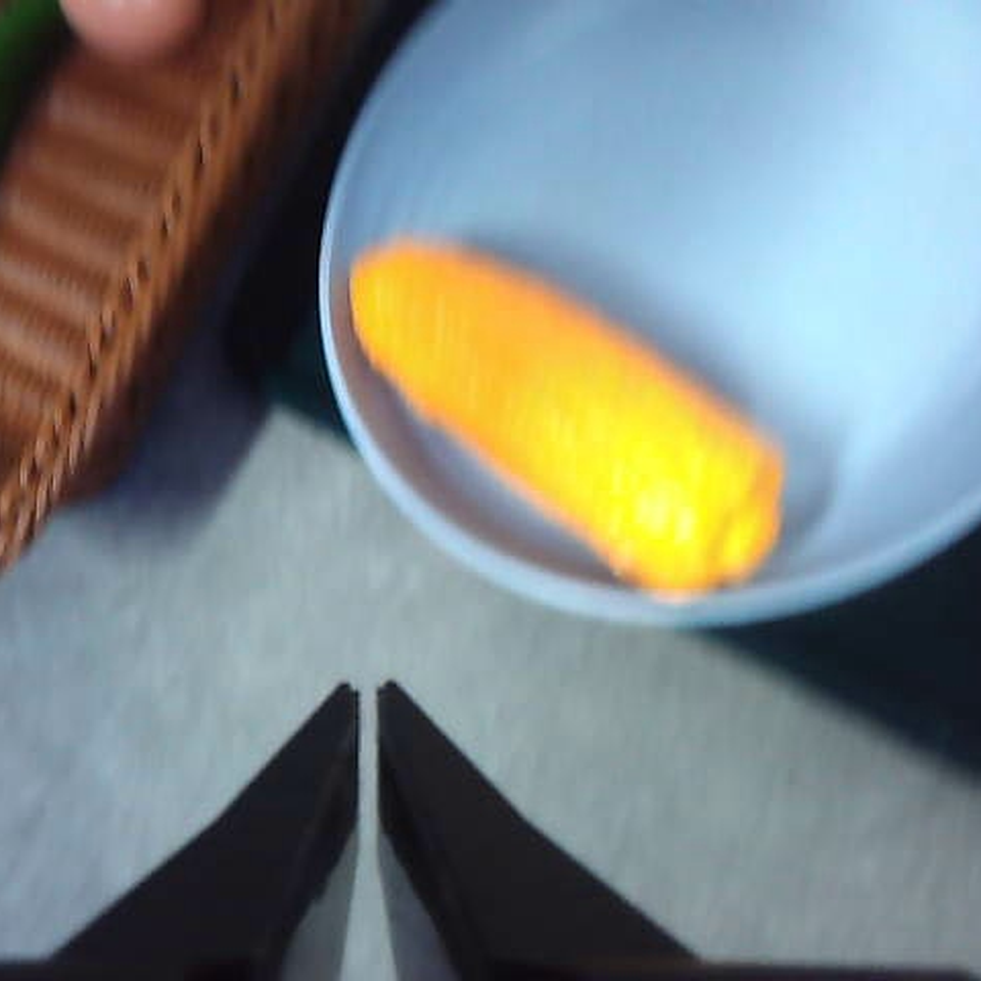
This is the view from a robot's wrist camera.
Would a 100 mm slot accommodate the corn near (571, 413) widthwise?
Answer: Yes
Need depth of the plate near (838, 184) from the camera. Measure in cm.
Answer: ~24.9 cm
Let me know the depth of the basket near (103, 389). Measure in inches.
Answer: ~10.4 in
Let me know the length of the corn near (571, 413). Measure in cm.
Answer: ~13.8 cm
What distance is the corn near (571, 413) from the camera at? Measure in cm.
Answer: ~22.0 cm
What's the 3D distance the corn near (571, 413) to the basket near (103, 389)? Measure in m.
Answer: ~0.133 m
